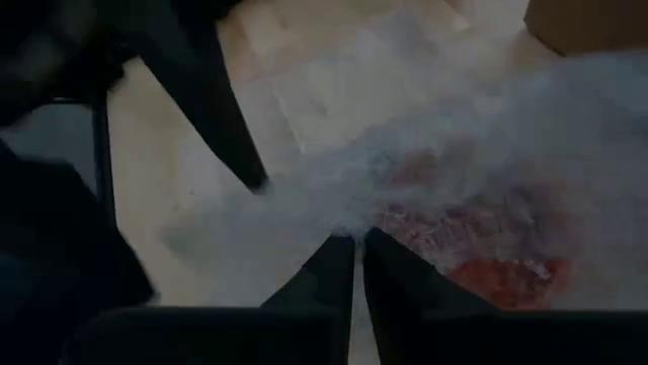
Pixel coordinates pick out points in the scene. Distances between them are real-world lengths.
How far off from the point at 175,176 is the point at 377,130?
21.5cm

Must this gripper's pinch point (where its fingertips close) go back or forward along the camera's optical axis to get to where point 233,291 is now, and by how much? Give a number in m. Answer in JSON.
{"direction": "forward", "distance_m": 0.165}

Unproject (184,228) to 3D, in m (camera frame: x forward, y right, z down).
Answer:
(0.315, -0.134, 0.043)

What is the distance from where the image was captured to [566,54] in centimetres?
28.8

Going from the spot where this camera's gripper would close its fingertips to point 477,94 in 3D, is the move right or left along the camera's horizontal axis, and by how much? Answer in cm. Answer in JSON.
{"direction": "right", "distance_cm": 13.2}

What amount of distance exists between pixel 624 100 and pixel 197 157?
0.39 m

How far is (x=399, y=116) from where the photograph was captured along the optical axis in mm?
316

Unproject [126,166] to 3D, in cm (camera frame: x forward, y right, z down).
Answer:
(37.0, -22.5, -1.9)

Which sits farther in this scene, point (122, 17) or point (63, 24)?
point (63, 24)

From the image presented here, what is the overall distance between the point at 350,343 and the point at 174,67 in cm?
21.7

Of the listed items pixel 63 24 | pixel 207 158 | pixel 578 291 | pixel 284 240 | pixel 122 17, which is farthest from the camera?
pixel 207 158

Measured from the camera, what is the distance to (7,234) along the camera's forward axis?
91 mm

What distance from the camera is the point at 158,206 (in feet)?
1.09

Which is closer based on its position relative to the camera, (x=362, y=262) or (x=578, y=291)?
(x=362, y=262)

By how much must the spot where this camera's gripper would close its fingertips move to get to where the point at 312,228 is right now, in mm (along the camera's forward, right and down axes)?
(174, -21, 20)

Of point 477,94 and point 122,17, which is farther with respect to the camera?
point 477,94

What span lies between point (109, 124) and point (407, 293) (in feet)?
1.51

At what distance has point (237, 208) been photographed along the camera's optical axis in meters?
0.31

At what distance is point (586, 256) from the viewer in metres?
0.22

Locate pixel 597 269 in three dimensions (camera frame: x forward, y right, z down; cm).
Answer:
(21.2, 17.8, 5.5)

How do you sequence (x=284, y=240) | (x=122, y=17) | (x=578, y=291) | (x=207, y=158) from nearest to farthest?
1. (x=122, y=17)
2. (x=578, y=291)
3. (x=284, y=240)
4. (x=207, y=158)

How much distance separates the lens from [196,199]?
0.33 meters

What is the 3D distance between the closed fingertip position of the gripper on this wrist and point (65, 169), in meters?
0.11

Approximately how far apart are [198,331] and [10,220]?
0.309 ft

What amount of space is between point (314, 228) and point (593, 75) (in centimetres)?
26.5

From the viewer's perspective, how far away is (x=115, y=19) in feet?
0.28

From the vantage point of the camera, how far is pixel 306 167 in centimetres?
31.4
